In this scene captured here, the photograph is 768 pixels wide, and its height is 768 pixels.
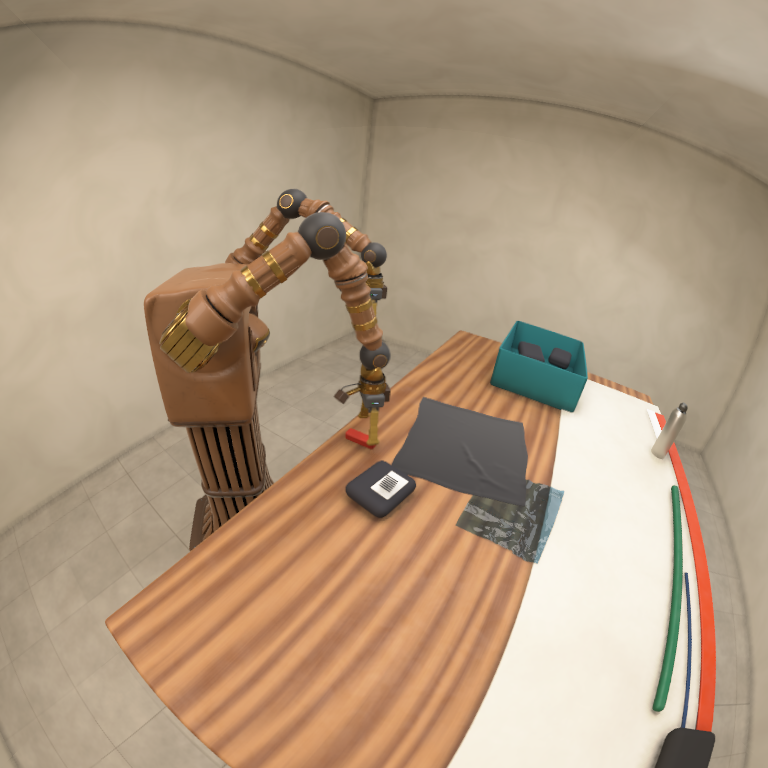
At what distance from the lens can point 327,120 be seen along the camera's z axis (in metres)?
2.068

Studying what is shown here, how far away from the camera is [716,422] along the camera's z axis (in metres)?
1.902

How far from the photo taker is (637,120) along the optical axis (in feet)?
4.455

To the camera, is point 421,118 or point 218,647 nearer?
point 218,647

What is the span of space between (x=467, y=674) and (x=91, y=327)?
6.715 feet

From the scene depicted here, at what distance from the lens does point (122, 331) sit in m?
1.418

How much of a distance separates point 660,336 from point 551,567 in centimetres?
255.5

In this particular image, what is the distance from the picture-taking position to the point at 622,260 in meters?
1.992

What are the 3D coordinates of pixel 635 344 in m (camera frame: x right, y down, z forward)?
(2.110, -0.331, 2.178)

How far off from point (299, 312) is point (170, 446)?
1.552 m

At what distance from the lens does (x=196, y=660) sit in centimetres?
34.1

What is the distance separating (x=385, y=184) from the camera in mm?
2739

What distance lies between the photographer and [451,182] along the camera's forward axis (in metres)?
2.444

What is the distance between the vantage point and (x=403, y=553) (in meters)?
0.603

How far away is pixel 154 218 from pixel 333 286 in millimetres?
1863

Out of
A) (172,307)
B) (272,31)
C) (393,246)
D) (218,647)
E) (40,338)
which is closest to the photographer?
(218,647)

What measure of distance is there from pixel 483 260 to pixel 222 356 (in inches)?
98.55

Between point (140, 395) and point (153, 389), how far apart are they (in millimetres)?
100

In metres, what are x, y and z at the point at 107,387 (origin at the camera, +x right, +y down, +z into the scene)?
(-1.587, 0.020, 1.416)

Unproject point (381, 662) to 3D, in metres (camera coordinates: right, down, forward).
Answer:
(-0.004, 0.455, 0.401)

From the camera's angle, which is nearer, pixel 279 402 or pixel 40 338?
pixel 40 338

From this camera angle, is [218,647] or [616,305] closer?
[218,647]

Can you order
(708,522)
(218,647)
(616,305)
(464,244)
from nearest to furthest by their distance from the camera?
(218,647), (708,522), (616,305), (464,244)
